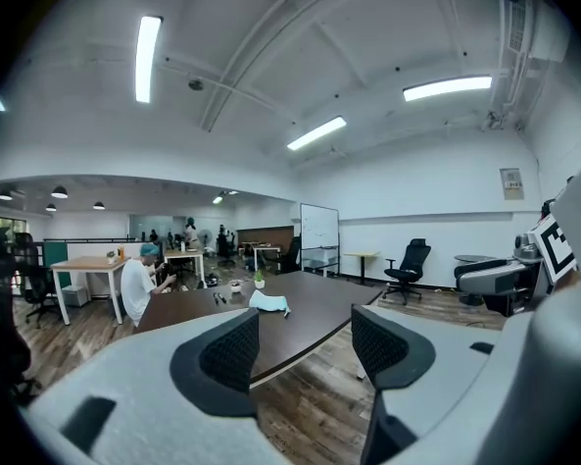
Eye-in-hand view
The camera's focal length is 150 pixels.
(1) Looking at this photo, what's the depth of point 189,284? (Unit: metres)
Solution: 2.91 meters
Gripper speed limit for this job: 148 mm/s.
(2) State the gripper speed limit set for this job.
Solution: 148 mm/s
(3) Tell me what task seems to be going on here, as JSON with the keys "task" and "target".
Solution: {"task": "reaching toward a table to handle a cloth", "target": "light blue cloth"}
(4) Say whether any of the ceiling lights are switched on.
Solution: Yes, they are on.
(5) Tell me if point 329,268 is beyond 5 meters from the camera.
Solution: No
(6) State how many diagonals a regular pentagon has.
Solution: A regular pentagon has five diagonals.
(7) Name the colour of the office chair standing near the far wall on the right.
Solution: Black
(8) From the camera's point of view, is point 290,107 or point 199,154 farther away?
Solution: Point 199,154
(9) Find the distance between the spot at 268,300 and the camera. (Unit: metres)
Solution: 0.72 meters
